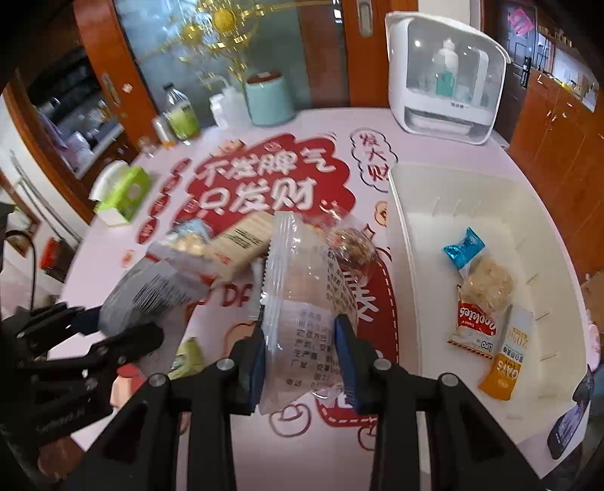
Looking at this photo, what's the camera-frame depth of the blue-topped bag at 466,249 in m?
0.247 meters
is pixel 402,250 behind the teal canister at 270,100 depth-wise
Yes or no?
no
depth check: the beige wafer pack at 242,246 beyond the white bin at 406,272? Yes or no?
yes
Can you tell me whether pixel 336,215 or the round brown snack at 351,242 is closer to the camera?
the round brown snack at 351,242
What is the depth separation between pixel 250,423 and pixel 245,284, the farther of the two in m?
0.090 meters
